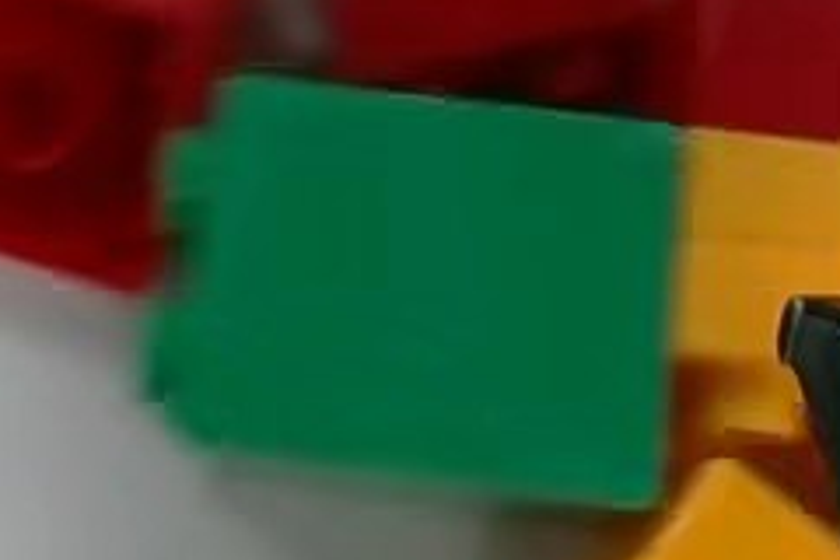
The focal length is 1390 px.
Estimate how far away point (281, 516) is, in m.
0.137
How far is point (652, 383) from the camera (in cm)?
10.9
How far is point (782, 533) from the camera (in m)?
0.113
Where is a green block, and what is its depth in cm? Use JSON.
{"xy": [421, 288], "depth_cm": 11.2}
